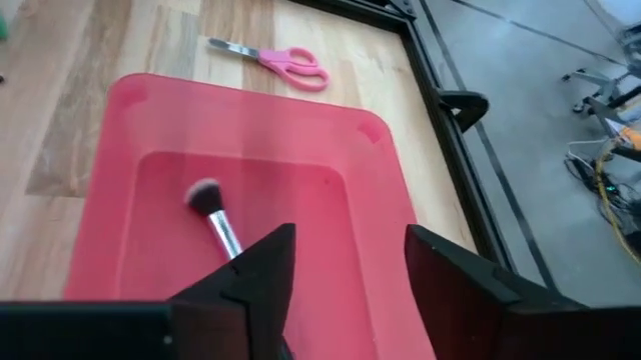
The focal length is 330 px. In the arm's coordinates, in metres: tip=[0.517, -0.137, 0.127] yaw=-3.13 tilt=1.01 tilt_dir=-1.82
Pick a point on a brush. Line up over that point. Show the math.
Brush: at (215, 219)
Where the gripper would land: (259, 317)
Offset right in the picture ≈ -0.040 m
Offset up in the picture ≈ 0.059 m
Picture right, in the arm's axes = (cos(yaw), sin(yaw)) = (cos(-3.13), sin(-3.13)) = (-1.000, -0.012)
Picture up, in the arm's axes = (-sin(yaw), cos(yaw)) = (0.012, -1.000)
Move = offset right × picture right + offset up × picture up = -0.040 × (-1.000, -0.012) + 0.059 × (0.012, -1.000) = (0.041, -0.059) m
Goal = tip + move = (0.517, -0.137) + (0.041, -0.059) = (0.558, -0.196) m
Length of the move = √(0.041² + (-0.059)²) = 0.072 m
Lined up before moving (within 0.02 m)? 0.072 ≥ 0.02, so no
